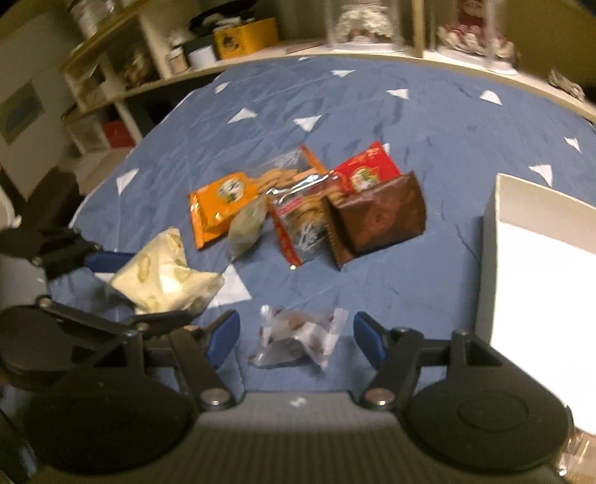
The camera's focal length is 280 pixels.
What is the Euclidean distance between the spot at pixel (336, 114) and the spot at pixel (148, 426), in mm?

About 351 millimetres, straight-line.

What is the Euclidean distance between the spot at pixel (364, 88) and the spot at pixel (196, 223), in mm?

About 302 millimetres, straight-line.

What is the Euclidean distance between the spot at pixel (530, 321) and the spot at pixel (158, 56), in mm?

About 952 millimetres, straight-line.

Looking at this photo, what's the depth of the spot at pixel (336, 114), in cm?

Around 31 centimetres.

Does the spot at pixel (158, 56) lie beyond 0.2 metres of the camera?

yes

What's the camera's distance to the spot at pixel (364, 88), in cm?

It's about 34 centimetres away.

